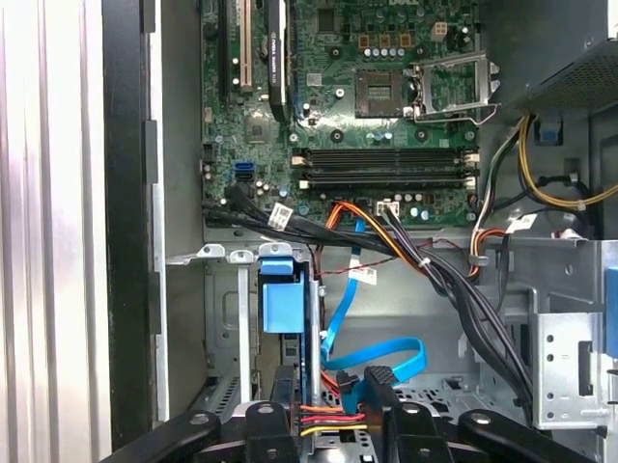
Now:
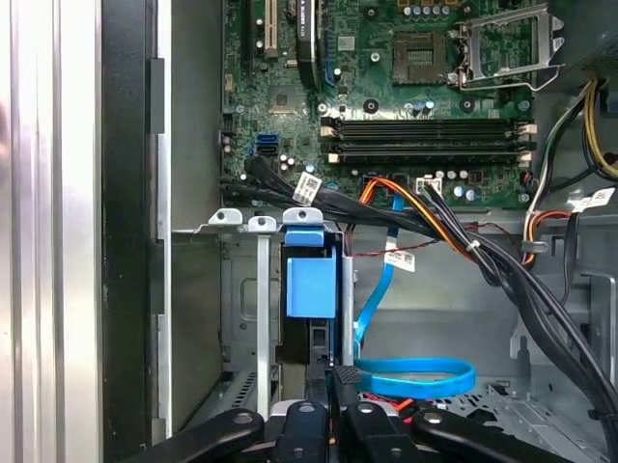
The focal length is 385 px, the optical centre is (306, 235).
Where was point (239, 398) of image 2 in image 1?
[224, 401]
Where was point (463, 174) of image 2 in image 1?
[418, 196]
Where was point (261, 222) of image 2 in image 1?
[240, 255]
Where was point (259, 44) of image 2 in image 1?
[235, 81]
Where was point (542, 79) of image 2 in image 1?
[485, 113]
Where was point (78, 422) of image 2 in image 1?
[71, 430]
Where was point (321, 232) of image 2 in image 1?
[290, 263]
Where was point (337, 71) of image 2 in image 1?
[306, 106]
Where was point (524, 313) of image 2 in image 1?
[464, 320]
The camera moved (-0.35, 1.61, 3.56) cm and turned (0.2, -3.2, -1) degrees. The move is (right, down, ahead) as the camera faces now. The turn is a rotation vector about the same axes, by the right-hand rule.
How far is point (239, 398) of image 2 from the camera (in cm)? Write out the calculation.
In image 1: (224, 401)
Lens distortion: small
Without the rotation = (224, 401) rotated by (-0.2, 3.2, 1) degrees = (243, 400)
Shift in x = 243 − 239 = 4 px, too small to triangulate
Estimated depth ≈ 26.0 cm
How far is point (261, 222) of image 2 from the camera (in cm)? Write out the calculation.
In image 1: (240, 255)
Lens distortion: small
Without the rotation = (240, 255) rotated by (-0.2, 3.2, 1) degrees = (262, 255)
Shift in y = 255 − 222 = 33 px
Pixels from centre = 255 − 235 = 20 px
Depth = (focal length × move down − pixels from centre × move ahead) / shift = (385 × 1.61 − 20 × 3.56) / 33 = (619.85 − 71.2) / 33 = 548.65 / 33 = 16.6 cm
